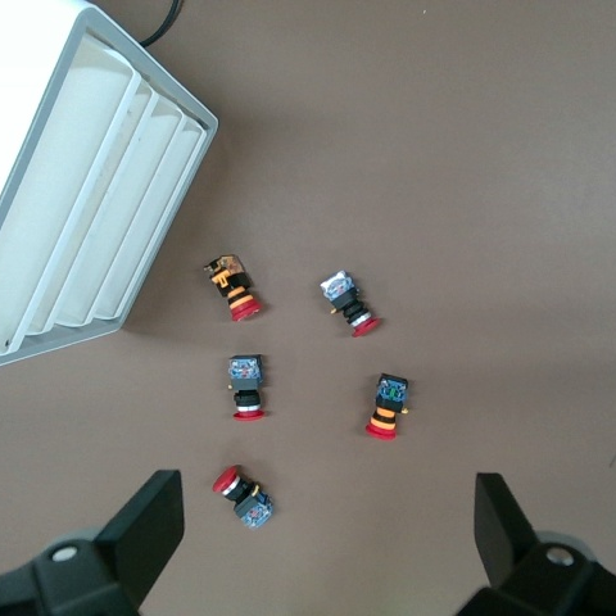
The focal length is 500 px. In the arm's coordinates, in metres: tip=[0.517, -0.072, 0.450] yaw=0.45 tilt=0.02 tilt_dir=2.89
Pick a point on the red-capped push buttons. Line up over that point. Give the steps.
Red-capped push buttons: at (381, 407)
Where the gripper would land: (356, 335)
Error right in the image ~ 0.029 m
Error up in the image ~ -0.085 m
Image right, in the arm's axes = (cos(yaw), sin(yaw)) = (cos(0.45), sin(0.45)) = (0.900, 0.435)
Image up, in the arm's axes = (-sin(yaw), cos(yaw)) = (-0.435, 0.900)
Move = error right * image right + error up * image up = 0.029 * (0.900, 0.435) + (-0.085) * (-0.435, 0.900) = (0.063, -0.064) m
Goal = tip + move = (0.517, -0.072) + (0.063, -0.064) = (0.580, -0.136) m
Distance to move = sqrt(0.063**2 + (-0.064)**2) = 0.090 m
Already lined up (within 0.02 m)? 0.090 >= 0.02, so no
